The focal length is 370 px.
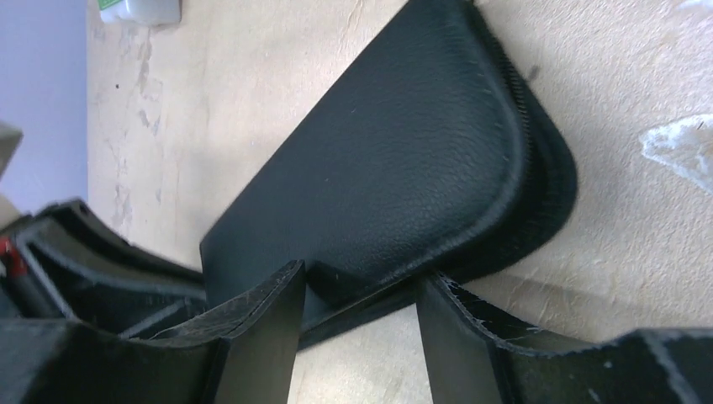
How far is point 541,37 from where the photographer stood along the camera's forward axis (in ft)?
0.40

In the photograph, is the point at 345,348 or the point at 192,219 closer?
the point at 345,348

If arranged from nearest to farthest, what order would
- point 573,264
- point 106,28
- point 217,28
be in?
point 573,264
point 217,28
point 106,28

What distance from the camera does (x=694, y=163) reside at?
9.7 centimetres

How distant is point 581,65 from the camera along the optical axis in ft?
0.38

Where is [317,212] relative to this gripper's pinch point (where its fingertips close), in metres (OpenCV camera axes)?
(-0.018, -0.024, 0.010)

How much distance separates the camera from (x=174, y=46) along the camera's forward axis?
1.097ft

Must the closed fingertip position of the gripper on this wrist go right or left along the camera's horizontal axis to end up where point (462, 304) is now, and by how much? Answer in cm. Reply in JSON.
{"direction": "right", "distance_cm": 2.8}

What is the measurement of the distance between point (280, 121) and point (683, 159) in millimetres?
192

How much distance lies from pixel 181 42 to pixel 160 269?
0.687 ft

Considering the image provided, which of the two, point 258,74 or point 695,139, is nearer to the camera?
point 695,139

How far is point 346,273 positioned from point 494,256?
5.5 cm

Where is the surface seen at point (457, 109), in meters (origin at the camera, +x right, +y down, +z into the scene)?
(0.030, -0.031, 0.115)

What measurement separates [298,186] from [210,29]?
19.4cm

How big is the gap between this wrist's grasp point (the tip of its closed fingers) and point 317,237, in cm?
2.3

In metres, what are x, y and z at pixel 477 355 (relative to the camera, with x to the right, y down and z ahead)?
(0.022, 0.029, 0.071)

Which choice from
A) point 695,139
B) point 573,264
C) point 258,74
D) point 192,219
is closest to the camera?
point 695,139

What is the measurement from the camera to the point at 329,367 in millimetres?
203

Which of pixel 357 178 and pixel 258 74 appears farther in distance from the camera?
pixel 258 74

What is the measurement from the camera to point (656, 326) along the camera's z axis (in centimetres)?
10.4

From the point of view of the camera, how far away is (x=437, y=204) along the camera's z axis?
0.379 feet

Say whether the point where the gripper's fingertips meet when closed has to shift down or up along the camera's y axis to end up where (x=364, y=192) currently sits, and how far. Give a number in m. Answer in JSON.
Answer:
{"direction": "up", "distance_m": 0.032}

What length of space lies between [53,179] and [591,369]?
0.78 m

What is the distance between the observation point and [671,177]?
0.10 meters

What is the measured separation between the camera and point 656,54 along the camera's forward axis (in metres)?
0.10

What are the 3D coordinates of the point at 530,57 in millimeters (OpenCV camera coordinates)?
(58, -51, 125)
